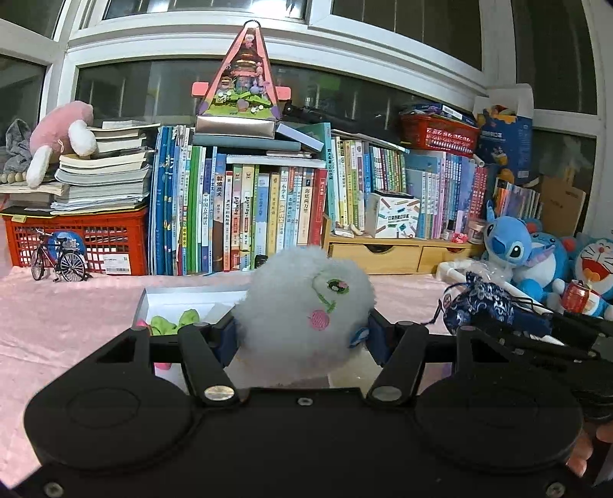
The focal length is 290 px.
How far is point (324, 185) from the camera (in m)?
0.566
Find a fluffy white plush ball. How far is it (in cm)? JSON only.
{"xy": [301, 313], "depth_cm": 12.5}
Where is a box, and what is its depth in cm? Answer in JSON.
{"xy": [392, 213], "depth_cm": 62.6}
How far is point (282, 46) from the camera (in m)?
0.606
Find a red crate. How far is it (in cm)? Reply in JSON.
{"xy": [424, 132], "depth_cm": 64.5}
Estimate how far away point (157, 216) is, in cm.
49.0
